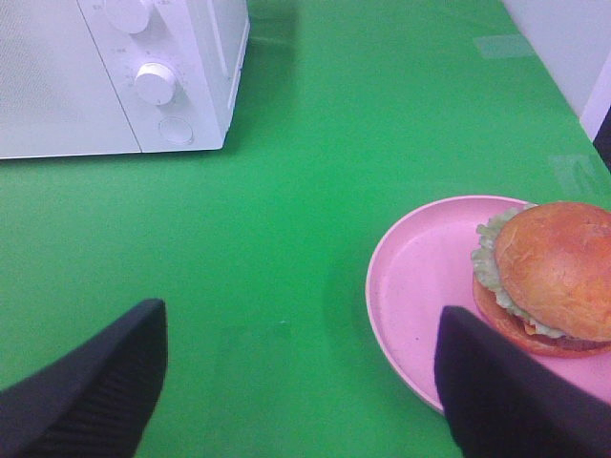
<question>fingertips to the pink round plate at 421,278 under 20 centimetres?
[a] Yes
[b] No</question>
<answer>b</answer>
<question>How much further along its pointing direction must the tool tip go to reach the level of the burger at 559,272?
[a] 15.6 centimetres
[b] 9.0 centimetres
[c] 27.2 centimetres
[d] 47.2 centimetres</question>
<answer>a</answer>
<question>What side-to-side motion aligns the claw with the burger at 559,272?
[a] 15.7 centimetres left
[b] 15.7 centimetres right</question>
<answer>b</answer>
